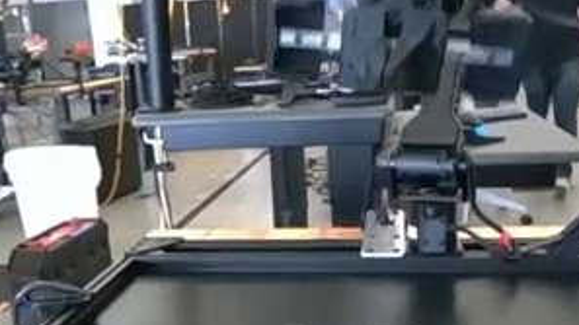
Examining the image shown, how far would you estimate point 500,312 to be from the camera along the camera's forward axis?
0.598m

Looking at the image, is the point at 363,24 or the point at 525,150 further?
the point at 525,150

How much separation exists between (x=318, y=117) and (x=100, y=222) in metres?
1.862

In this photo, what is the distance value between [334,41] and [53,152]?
9.330 ft

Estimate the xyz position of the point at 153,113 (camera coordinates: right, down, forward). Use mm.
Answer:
(-246, -85, 1160)

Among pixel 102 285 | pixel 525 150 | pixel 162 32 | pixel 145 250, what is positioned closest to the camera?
pixel 102 285

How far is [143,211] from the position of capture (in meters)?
4.082

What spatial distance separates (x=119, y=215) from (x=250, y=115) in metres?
3.088

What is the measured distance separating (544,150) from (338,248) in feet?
1.495

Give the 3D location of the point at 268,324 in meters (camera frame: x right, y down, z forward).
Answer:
(-0.021, 0.158, 0.603)

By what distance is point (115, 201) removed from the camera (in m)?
4.334

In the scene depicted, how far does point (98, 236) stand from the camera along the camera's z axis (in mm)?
2652

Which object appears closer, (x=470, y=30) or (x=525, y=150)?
(x=470, y=30)

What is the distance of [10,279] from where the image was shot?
2304 mm

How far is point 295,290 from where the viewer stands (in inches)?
26.96

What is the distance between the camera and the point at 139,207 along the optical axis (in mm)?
4196

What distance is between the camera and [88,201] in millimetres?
3097

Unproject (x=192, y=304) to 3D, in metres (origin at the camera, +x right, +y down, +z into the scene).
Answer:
(-0.104, 0.152, 0.664)

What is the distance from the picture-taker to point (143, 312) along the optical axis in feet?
2.126

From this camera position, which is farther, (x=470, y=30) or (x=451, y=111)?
(x=451, y=111)

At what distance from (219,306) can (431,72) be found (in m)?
0.338

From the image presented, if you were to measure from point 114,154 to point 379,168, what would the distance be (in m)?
3.563

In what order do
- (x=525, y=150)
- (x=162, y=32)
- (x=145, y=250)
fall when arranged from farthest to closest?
1. (x=162, y=32)
2. (x=525, y=150)
3. (x=145, y=250)
